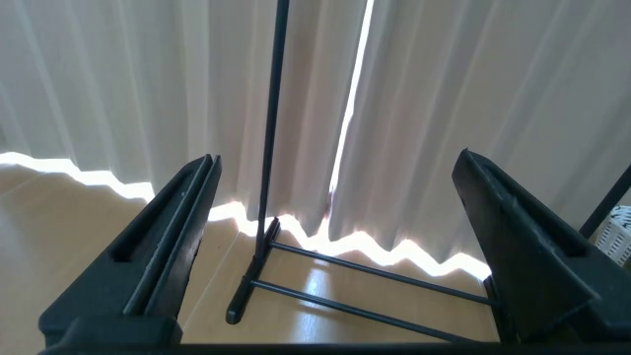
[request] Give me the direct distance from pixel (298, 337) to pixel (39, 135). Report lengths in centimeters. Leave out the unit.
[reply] 120.0
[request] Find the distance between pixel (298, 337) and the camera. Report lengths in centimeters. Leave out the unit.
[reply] 84.0
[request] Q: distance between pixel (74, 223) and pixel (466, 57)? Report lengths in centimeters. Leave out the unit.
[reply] 128.6
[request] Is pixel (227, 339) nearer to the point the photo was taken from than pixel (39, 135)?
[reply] yes
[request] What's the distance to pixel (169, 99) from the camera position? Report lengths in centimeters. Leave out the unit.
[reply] 101.8
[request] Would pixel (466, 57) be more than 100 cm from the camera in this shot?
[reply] no
